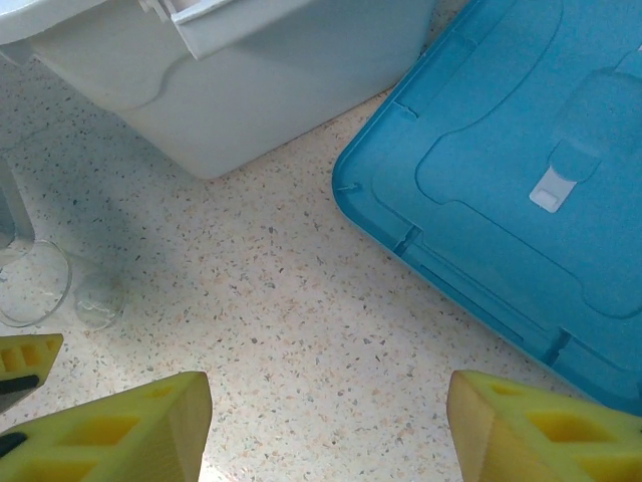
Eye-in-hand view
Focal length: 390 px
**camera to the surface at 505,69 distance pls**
It's roughly 277mm from the lens.

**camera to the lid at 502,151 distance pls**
It's roughly 260mm from the lens.

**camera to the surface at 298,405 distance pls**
It's roughly 235mm from the lens.

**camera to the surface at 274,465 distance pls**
It's roughly 227mm from the lens.

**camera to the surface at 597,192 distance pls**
It's roughly 245mm from the lens.

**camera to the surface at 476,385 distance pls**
It's roughly 79mm from the lens.

